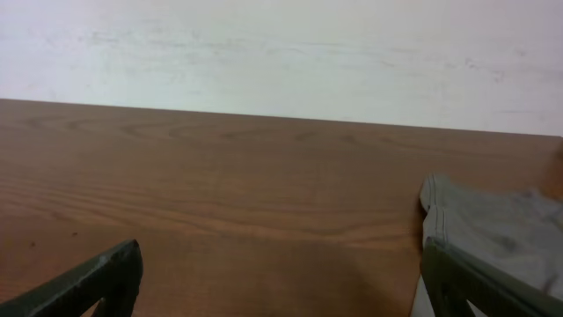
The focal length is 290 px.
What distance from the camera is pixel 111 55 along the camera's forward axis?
565 mm

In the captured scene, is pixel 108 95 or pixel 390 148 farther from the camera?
pixel 108 95

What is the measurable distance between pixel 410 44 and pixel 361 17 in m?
0.098

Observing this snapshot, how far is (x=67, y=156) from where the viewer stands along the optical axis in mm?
445

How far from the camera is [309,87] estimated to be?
0.552m

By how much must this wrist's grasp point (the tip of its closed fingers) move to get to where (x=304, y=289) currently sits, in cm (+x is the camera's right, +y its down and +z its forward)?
(2.5, 9.0, 17.4)

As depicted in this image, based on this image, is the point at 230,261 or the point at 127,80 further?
the point at 127,80

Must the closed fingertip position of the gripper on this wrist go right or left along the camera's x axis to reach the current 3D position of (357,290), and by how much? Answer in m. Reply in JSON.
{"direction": "right", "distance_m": 0.075}

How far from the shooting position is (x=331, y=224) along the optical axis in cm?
34.2

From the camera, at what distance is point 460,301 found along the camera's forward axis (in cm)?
8.1

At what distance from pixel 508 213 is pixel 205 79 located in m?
0.540

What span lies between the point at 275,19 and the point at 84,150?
0.390 m

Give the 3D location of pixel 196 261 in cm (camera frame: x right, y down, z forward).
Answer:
(-8.4, 10.6, 28.9)

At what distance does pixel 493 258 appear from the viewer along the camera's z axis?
30.4 cm

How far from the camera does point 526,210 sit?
0.376m

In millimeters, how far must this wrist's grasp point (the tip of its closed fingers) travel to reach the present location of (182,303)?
202

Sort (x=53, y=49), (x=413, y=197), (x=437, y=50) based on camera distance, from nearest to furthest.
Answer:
(x=413, y=197)
(x=437, y=50)
(x=53, y=49)

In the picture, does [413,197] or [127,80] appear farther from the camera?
[127,80]

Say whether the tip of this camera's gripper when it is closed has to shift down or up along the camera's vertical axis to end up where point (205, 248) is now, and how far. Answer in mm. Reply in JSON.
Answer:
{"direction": "down", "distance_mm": 63}

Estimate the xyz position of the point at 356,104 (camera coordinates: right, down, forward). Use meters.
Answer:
(0.152, -0.104, 0.559)

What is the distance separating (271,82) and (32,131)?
443mm

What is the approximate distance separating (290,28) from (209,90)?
200mm

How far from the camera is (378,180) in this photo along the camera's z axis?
423 mm

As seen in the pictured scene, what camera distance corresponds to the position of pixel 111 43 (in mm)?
553

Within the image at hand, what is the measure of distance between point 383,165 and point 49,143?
1.834 feet

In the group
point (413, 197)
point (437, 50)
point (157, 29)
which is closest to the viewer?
point (413, 197)

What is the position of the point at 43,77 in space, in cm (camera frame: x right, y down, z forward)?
(-50.4, -17.2, 60.5)
